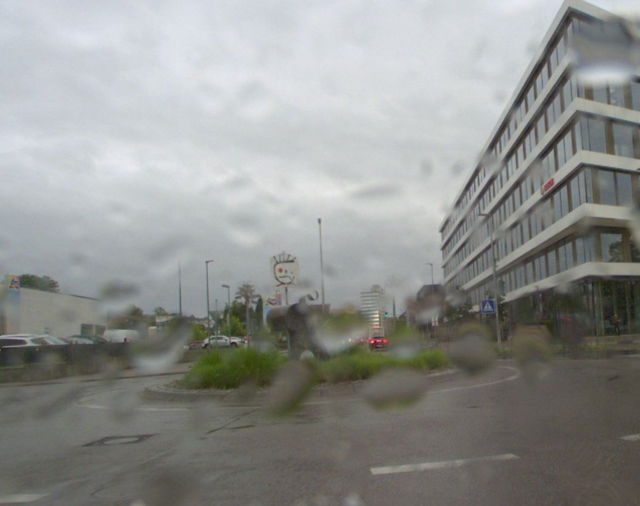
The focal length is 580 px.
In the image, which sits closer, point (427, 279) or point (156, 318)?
point (427, 279)

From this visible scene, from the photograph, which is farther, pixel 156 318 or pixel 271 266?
pixel 156 318

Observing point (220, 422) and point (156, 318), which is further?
point (156, 318)

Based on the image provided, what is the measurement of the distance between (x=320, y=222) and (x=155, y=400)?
21478 mm

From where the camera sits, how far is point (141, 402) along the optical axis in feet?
48.9

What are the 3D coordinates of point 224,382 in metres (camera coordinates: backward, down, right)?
(-15.53, 3.30, -2.30)

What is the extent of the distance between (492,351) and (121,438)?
25.9 meters

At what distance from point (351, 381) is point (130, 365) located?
25.9 metres

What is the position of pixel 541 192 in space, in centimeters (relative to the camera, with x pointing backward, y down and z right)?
(-5398, -594, 2156)

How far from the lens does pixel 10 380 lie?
26691 millimetres

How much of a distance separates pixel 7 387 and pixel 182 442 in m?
19.2

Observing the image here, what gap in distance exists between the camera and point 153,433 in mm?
9523

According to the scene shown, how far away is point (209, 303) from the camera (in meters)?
50.9

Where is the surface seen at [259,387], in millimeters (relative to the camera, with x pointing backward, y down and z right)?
(-14761, 3286, -1351)

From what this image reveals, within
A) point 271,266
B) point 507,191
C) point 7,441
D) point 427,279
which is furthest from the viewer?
point 507,191

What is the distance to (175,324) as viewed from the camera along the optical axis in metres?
46.1

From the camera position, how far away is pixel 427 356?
55.5 ft

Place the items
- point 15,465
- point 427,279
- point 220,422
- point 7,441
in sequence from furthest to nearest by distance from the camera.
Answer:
1. point 427,279
2. point 220,422
3. point 7,441
4. point 15,465

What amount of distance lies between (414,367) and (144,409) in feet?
21.7

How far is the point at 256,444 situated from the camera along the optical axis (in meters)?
7.56

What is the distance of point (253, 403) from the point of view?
512 inches

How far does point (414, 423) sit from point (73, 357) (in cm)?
2678

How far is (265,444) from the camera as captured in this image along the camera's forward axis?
755 cm
